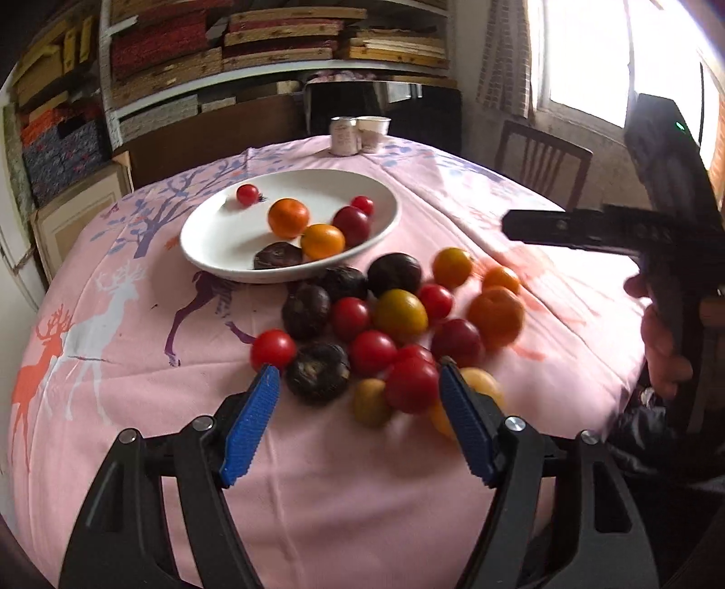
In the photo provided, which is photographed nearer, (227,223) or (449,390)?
(449,390)

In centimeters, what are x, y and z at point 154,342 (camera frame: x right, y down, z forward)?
(-18.4, 3.9, 20.0)

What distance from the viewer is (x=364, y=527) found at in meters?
0.105

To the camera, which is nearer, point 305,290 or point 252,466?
point 252,466

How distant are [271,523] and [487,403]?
12.3 centimetres

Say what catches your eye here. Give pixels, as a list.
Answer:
- plate (385,222)

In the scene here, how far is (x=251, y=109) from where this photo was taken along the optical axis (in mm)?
994

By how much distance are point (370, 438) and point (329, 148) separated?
2.176ft

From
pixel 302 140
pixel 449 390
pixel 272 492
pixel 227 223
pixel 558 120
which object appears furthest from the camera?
pixel 558 120

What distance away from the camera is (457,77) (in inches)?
50.73

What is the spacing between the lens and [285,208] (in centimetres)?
27.4

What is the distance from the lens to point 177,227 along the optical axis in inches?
13.93

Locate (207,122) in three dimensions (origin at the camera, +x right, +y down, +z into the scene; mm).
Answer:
(-681, -795, 933)

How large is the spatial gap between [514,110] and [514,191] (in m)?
1.150

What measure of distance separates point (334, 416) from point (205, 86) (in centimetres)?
141.2

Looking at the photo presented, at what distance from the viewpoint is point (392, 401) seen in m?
0.137

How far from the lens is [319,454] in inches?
5.53

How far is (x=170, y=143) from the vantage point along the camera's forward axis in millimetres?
898
